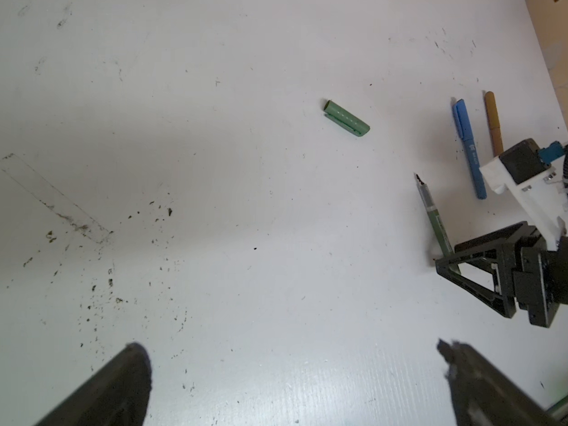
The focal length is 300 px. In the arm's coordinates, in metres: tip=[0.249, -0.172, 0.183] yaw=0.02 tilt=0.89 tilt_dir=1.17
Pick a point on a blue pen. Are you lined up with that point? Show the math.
Blue pen: at (468, 148)
Spot straight below the gripper: (200, 324)
Offset right in the picture ~ 0.345 m
Offset up in the picture ~ 0.203 m
Picture right, in the arm's axes = (cos(yaw), sin(yaw)) = (cos(0.02), sin(0.02)) = (1.000, 0.020)
Picture up, in the arm's axes = (-sin(yaw), cos(yaw)) = (-0.020, 1.000)
Move = offset right * picture right + offset up * picture up = 0.345 * (1.000, 0.020) + 0.203 * (-0.020, 1.000) = (0.341, 0.210) m
Target = tip + move = (0.249, -0.172) + (0.341, 0.210) = (0.590, 0.038) m
Length of the move = sqrt(0.341**2 + 0.210**2) = 0.400 m
Lined up (within 0.02 m)? 0.400 >= 0.02, so no
